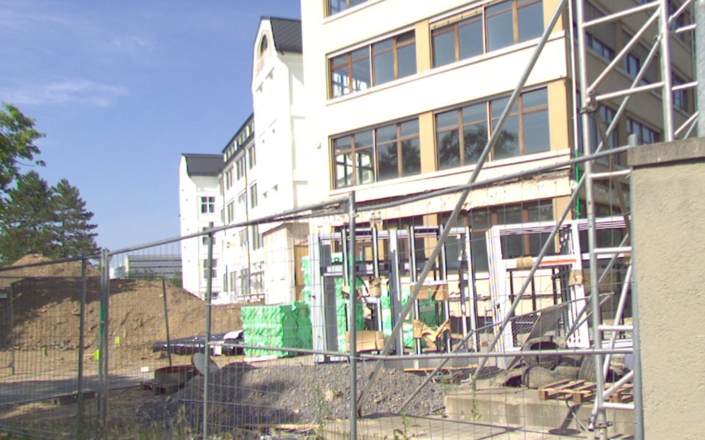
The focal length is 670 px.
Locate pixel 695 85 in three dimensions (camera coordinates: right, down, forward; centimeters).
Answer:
(141, -54, 277)

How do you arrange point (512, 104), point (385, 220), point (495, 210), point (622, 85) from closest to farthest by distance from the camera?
point (622, 85) → point (512, 104) → point (495, 210) → point (385, 220)

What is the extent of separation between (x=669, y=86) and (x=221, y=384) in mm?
7240

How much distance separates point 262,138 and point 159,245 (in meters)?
43.6

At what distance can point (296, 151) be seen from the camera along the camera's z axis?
147 ft

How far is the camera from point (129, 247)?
608 centimetres

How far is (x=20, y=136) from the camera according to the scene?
25576 mm

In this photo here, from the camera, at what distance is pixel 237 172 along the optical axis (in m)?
77.2

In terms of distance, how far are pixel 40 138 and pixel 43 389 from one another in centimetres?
1515

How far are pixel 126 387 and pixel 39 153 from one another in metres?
16.1

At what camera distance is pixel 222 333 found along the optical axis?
19831mm

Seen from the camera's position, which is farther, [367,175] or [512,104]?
[367,175]

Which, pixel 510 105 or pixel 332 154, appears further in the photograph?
pixel 332 154

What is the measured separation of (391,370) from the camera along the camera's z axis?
29.9 feet

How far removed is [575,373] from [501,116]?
134 inches

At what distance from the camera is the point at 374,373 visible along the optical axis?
8760mm

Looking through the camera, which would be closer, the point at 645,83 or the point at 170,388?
the point at 645,83

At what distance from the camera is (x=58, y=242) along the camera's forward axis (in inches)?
3182

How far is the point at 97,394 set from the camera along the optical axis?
12098 mm

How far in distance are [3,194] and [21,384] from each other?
1083 cm

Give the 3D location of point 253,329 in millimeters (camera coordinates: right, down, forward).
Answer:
(-2570, 2790, 17516)

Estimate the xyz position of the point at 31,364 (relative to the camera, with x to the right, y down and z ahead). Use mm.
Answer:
(-8765, 3860, 18430)

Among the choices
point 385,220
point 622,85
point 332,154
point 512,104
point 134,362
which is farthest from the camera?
point 332,154
